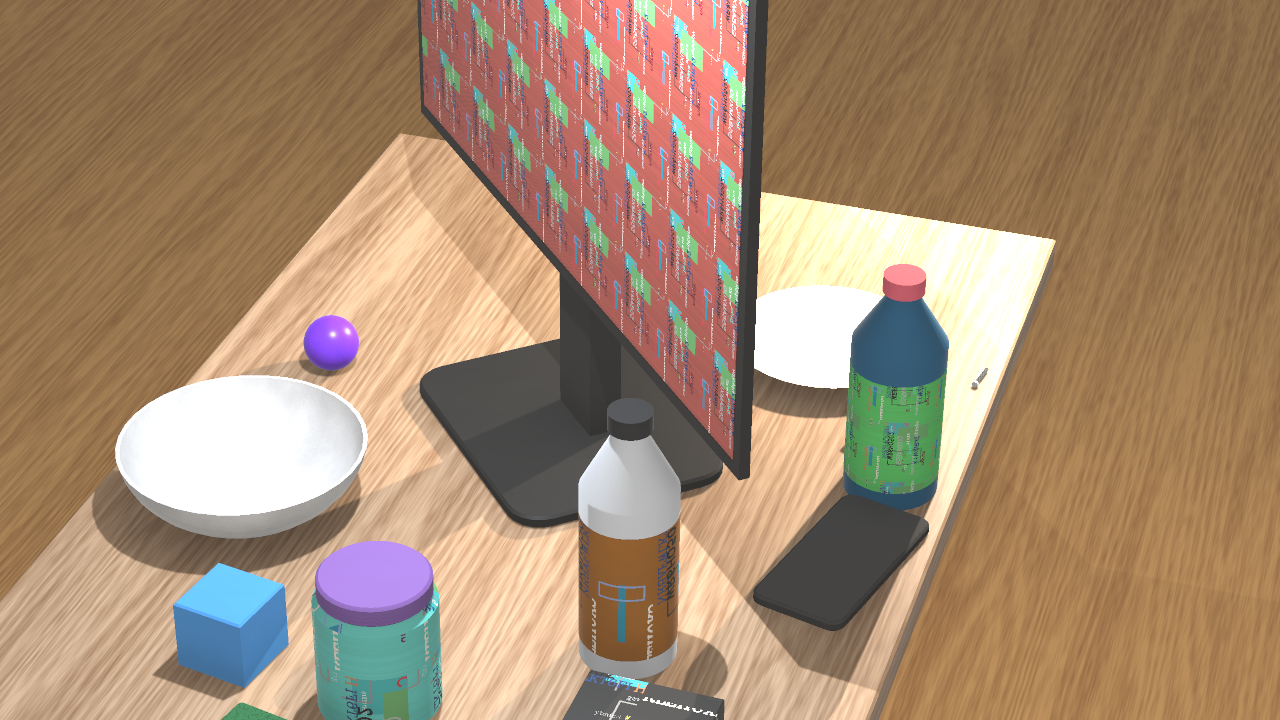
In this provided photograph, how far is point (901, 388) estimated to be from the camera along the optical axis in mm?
1936

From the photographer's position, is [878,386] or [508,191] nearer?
[878,386]

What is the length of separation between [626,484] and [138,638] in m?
0.361

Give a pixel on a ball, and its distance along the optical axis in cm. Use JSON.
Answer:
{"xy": [331, 342], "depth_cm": 211.5}

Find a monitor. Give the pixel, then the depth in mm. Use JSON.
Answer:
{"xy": [622, 224], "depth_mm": 1871}

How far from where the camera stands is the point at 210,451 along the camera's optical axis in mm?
2028

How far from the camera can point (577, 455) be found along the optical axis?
203.0cm

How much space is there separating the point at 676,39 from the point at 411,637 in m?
0.409

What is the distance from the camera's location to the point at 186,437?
2025 millimetres

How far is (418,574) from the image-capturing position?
1.745 meters

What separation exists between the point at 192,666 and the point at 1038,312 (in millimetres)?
2393

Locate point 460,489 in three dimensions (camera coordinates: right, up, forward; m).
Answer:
(-0.131, -0.094, 2.009)

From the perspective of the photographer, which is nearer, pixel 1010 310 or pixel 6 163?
pixel 1010 310

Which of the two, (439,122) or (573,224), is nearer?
(573,224)

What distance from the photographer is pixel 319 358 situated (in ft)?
6.956

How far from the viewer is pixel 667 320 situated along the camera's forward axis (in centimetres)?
183.5

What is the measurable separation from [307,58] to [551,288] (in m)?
2.555

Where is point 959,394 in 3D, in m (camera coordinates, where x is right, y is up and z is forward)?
(0.246, -0.027, 2.124)

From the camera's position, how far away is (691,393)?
1.825m
